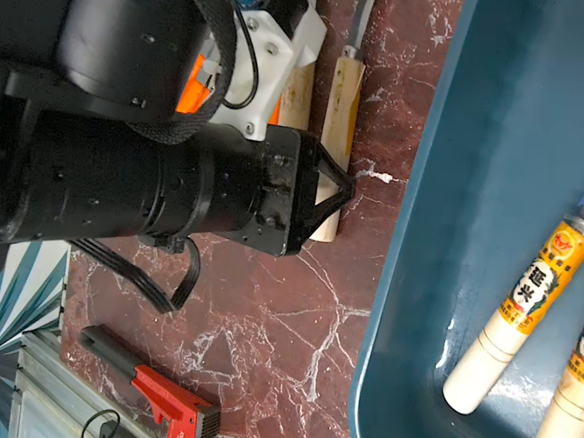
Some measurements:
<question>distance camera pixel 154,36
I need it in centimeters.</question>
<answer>16.4 centimeters.</answer>
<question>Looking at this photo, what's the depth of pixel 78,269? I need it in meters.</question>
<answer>0.616 meters.</answer>
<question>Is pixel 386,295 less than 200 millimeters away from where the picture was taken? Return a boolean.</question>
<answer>False</answer>
